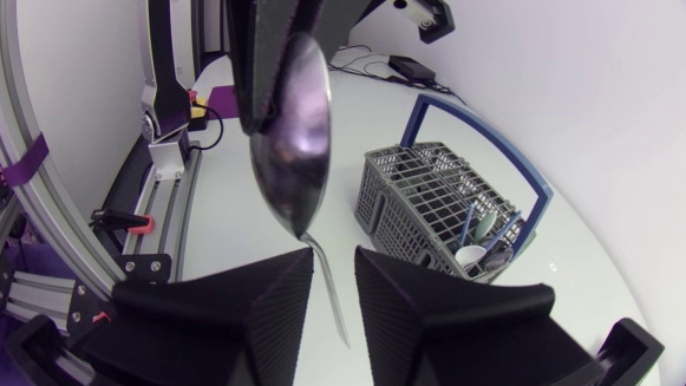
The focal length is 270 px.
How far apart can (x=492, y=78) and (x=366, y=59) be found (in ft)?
2.21

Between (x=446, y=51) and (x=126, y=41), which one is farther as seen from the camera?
(x=126, y=41)

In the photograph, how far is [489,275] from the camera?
0.752 ft

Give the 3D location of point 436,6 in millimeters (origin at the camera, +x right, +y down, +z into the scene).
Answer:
(49, -96, 109)

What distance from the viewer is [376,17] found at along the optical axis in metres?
1.50

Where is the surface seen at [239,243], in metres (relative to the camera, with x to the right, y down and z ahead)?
(-0.150, 0.074, 0.364)

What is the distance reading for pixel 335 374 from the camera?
249 mm

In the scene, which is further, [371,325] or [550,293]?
[371,325]

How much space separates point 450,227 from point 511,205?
120 mm

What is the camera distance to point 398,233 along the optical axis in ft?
1.06

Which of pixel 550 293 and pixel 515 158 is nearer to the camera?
pixel 550 293

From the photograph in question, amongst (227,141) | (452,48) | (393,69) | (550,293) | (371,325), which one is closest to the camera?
(550,293)

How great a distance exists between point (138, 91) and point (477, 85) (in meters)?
2.36

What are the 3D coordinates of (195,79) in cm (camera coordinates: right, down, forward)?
(-158.5, -120.7, 238.5)

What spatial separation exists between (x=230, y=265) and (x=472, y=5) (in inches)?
43.84

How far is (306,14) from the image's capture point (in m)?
0.06

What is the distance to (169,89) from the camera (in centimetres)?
31.3

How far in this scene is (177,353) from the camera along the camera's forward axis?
0.111ft

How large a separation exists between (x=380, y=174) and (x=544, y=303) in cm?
29.0

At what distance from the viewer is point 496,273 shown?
0.767ft

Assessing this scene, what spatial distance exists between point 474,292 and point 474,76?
103.3cm

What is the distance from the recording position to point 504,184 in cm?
56.1

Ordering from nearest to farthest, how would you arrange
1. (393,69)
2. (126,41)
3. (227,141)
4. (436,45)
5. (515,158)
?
(515,158) → (227,141) → (436,45) → (393,69) → (126,41)
